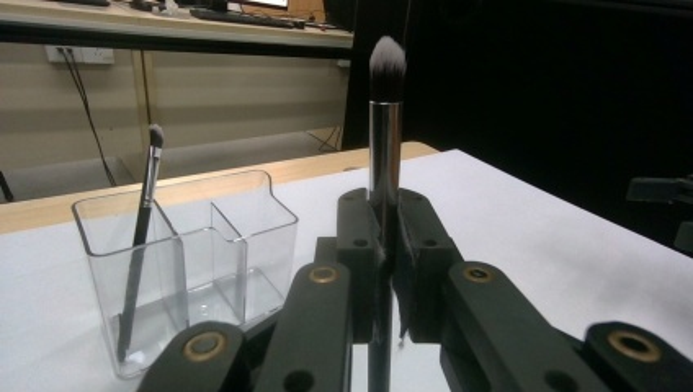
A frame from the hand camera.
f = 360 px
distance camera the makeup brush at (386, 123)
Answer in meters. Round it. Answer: 0.09 m
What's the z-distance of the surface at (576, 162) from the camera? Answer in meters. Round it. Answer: 1.08 m
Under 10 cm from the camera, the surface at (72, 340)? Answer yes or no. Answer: No
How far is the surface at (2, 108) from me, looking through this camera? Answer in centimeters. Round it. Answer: 106 cm
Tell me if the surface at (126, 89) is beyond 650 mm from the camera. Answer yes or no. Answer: Yes
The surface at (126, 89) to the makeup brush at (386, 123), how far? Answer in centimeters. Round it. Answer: 146 cm
